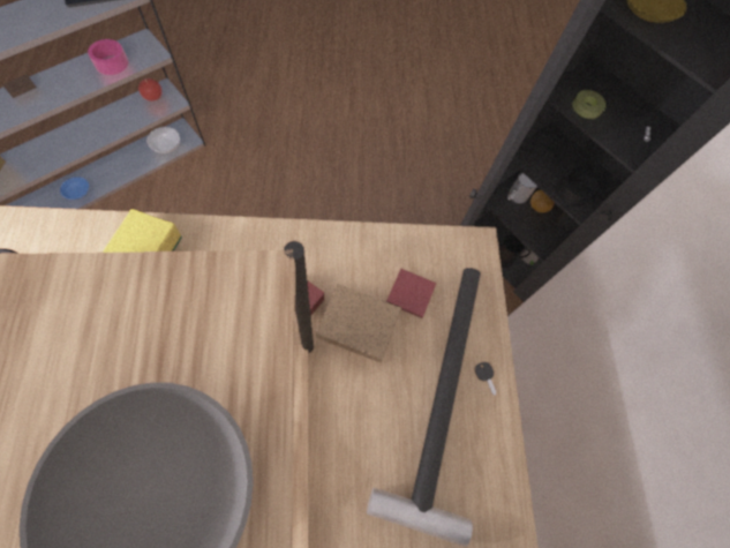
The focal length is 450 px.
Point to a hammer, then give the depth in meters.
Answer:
[436,437], 0.507 meters

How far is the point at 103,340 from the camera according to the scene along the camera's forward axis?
0.28m

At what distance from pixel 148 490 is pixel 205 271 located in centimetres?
13.6

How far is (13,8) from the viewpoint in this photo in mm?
1192

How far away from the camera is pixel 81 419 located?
23.9cm

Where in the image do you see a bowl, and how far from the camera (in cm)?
(141, 475), 25.0 cm

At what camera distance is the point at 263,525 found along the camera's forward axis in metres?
0.25

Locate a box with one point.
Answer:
[358, 323]

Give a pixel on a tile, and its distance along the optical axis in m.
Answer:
(411, 293), 0.594 m

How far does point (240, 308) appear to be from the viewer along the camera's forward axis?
0.30 meters

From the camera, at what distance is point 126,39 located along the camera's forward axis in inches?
57.33

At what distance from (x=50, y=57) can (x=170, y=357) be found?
232.0 cm

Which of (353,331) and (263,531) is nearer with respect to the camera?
(263,531)

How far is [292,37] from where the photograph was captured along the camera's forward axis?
2.12 metres

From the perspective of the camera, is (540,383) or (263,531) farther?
(540,383)

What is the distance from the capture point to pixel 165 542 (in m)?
0.24

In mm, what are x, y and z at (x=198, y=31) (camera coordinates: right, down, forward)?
(-777, -1134, 2092)

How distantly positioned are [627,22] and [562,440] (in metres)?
0.80

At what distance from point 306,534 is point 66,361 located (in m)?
0.32

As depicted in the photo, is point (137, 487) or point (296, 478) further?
point (296, 478)

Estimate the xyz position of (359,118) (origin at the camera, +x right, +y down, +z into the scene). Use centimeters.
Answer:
(-2.5, -68.2, 195.4)
